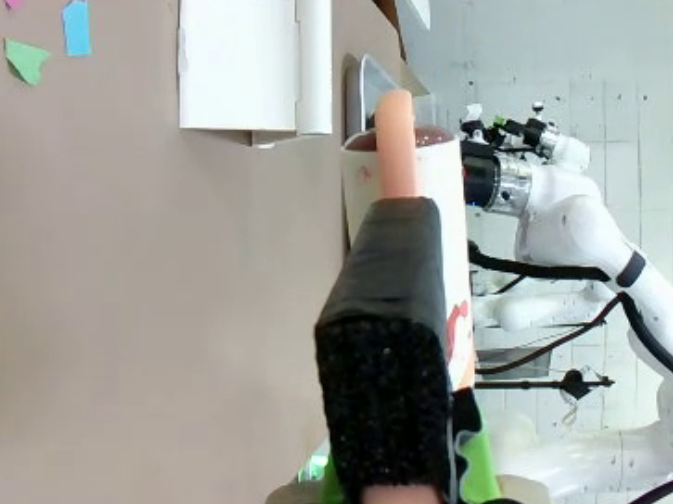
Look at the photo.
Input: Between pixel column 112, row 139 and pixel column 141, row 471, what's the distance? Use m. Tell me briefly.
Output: Pixel column 112, row 139 and pixel column 141, row 471 are 0.204 meters apart.
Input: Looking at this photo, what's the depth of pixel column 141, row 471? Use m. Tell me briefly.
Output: In camera coordinates, pixel column 141, row 471 has a depth of 0.397 meters.
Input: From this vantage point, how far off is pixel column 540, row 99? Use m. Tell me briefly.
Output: Along the camera's viewing axis, pixel column 540, row 99 is 4.123 meters out.
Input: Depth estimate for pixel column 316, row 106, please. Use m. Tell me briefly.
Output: The distance from the camera to pixel column 316, row 106 is 0.469 meters.
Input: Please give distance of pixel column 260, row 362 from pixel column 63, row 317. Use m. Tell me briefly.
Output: Taking depth into account, pixel column 260, row 362 and pixel column 63, row 317 are 0.279 meters apart.
